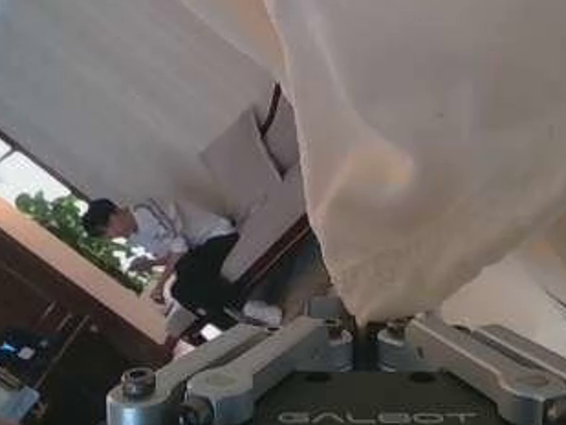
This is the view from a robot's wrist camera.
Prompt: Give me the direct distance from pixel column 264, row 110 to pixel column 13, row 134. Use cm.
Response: About 173 centimeters.

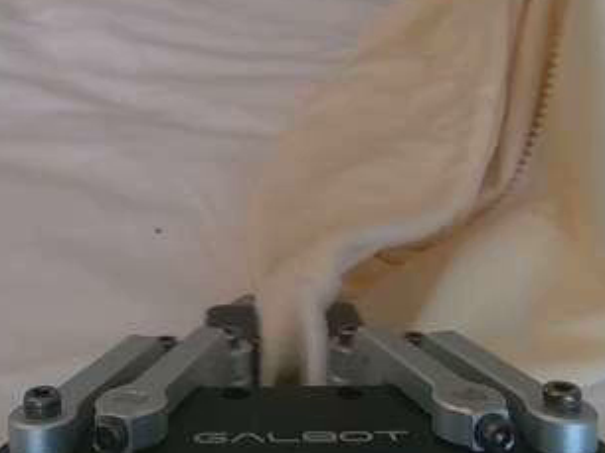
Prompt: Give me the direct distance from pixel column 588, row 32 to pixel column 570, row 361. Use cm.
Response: About 8 centimeters.

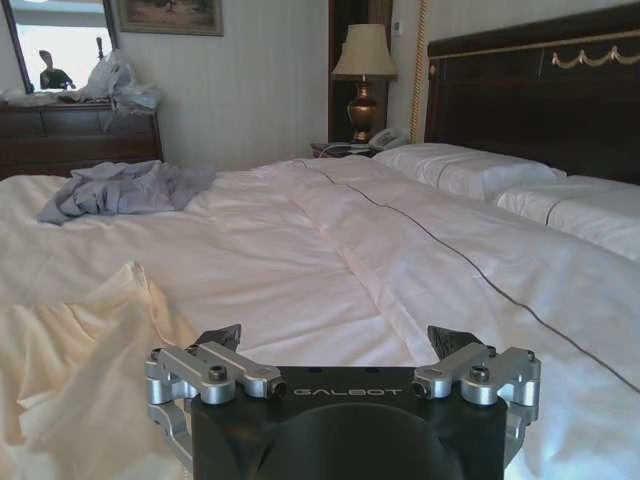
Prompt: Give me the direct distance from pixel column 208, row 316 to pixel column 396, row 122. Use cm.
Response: About 234 centimeters.

